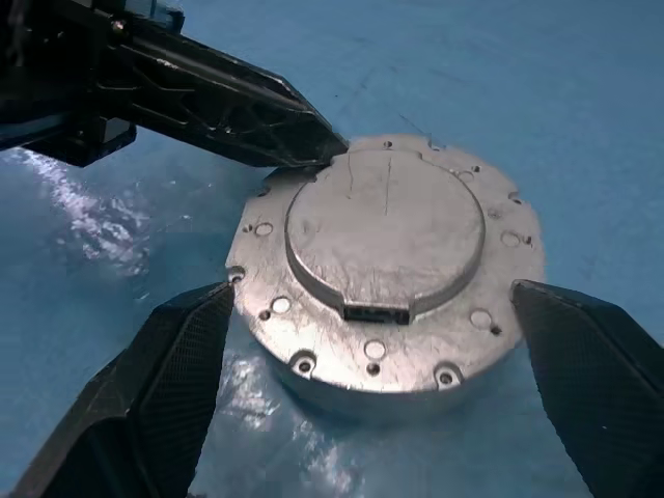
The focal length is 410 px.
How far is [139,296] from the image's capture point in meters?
0.16

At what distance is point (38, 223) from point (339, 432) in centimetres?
15.7

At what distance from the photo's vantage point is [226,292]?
0.313 ft

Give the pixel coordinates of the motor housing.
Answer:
(385, 250)

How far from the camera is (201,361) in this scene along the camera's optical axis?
0.266 feet

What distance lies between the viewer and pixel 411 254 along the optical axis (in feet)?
0.35

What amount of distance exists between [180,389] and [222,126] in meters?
0.08

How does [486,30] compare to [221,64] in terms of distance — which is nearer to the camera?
[221,64]

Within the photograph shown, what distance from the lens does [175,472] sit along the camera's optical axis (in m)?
0.07

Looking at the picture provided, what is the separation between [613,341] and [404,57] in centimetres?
23.1

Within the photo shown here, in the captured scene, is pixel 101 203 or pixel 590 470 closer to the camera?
pixel 590 470

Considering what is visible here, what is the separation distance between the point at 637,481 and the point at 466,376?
0.123ft

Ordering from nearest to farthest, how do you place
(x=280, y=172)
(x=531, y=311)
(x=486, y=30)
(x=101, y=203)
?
(x=531, y=311) < (x=280, y=172) < (x=101, y=203) < (x=486, y=30)

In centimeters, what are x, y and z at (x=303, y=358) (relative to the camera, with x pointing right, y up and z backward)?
(-0.6, -2.7, -10.1)

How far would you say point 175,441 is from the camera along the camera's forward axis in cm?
6.9

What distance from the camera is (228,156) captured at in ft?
0.43

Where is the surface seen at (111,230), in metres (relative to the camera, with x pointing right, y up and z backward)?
(-0.094, 0.008, -0.177)

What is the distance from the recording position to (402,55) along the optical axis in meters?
0.26
